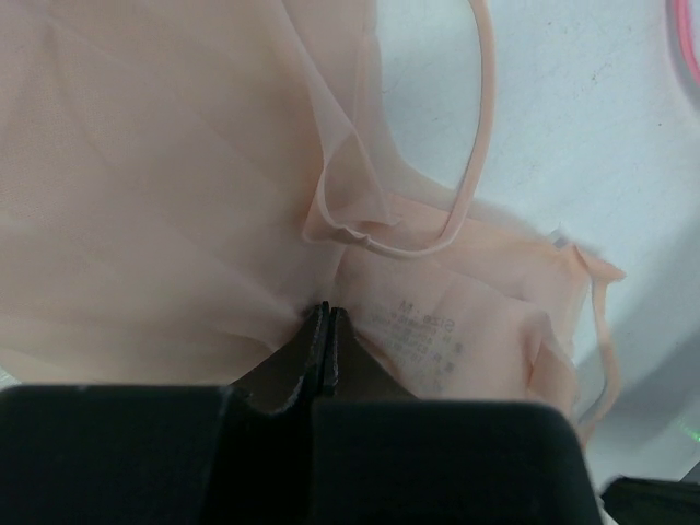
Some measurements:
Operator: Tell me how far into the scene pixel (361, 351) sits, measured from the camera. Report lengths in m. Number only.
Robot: 0.101
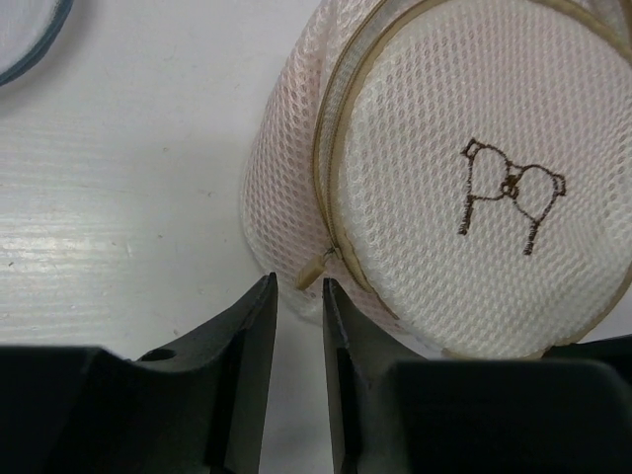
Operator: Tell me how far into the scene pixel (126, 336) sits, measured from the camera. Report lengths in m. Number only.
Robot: 0.190
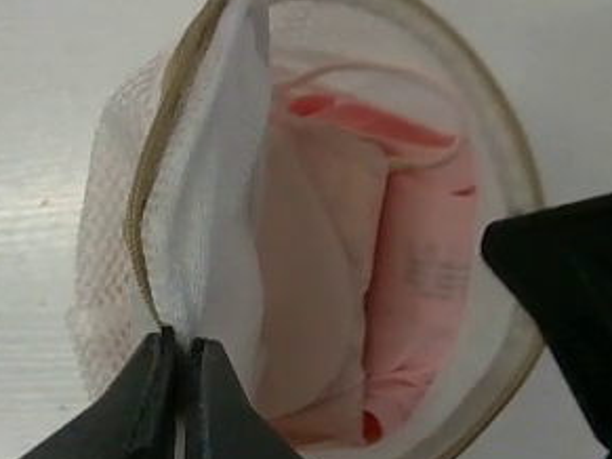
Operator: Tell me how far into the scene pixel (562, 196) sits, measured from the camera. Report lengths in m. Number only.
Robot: 0.402
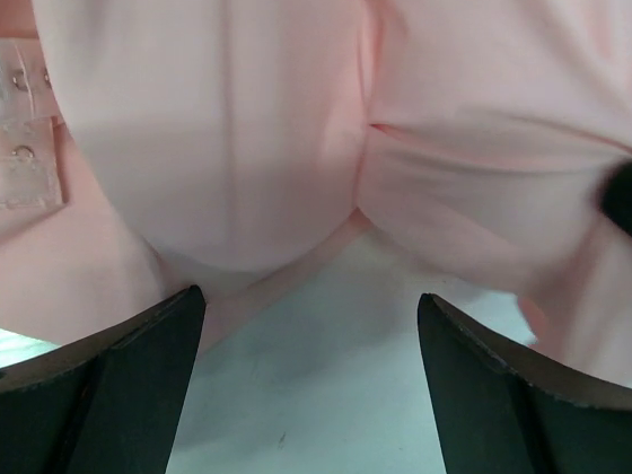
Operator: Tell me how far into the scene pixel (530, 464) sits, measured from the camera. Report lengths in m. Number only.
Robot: 0.066
